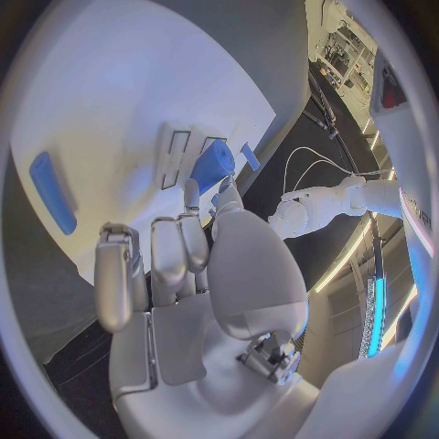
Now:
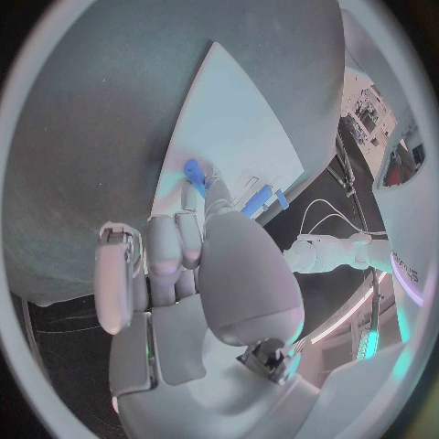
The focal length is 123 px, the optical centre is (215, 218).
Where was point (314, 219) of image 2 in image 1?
[297, 171]
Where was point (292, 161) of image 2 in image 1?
[252, 99]
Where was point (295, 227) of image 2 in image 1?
[279, 184]
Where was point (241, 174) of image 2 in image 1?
[158, 137]
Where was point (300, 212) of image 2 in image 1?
[280, 166]
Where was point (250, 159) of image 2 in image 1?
[159, 107]
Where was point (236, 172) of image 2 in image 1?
[144, 138]
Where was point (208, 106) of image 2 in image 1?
out of view
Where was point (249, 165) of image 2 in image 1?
[165, 119]
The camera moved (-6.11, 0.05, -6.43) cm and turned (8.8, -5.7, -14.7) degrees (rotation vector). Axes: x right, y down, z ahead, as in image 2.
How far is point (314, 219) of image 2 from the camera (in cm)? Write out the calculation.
Same point in image 1: (297, 171)
Lens distortion: too large to triangulate
Depth by eye ≈ 59.9 cm
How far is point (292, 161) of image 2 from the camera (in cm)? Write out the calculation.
Same point in image 1: (252, 99)
Lens distortion: too large to triangulate
Depth by eye ≈ 21.3 cm
